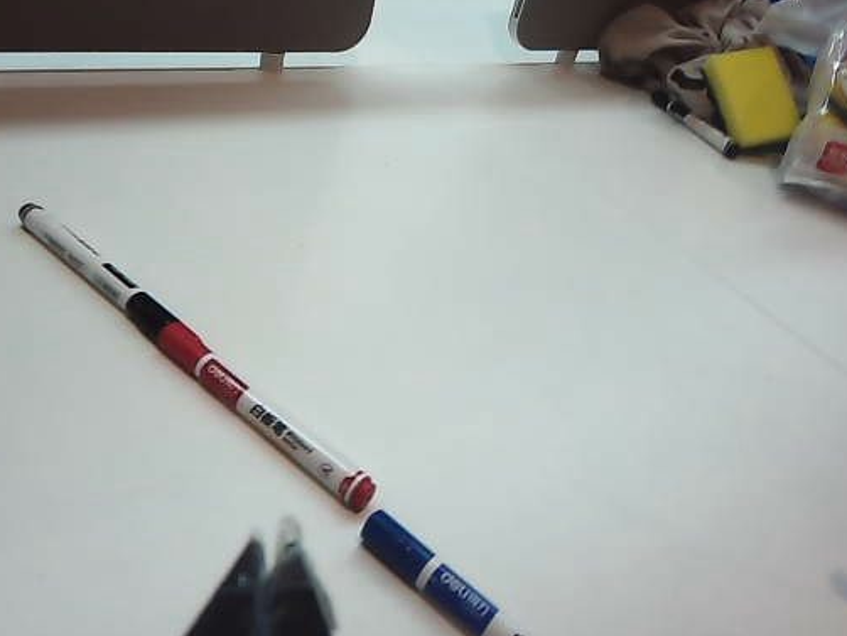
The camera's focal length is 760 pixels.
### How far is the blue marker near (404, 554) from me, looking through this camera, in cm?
32.3 cm

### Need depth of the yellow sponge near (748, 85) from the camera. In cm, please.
81.1 cm

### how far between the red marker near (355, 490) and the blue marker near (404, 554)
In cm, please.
3.8 cm

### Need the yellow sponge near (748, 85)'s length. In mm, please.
104 mm

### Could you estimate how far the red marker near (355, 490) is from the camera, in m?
0.348 m

